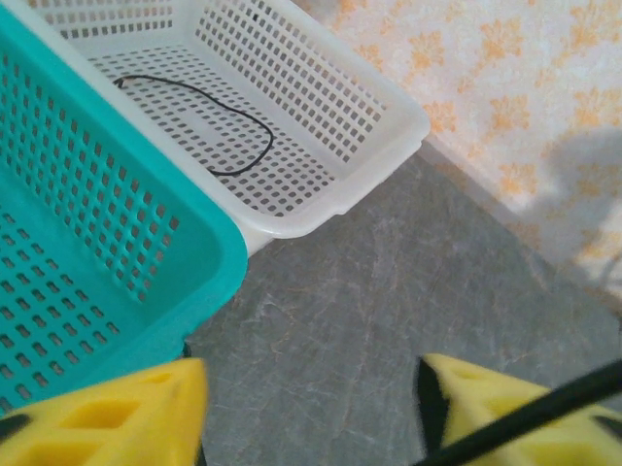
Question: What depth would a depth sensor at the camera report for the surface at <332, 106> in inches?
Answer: 16.2

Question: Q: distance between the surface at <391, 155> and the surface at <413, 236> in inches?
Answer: 6.0

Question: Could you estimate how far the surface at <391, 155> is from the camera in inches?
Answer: 11.8

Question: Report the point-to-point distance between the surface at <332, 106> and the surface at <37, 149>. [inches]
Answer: 10.9

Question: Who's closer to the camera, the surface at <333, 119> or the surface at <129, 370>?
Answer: surface at <129, 370>

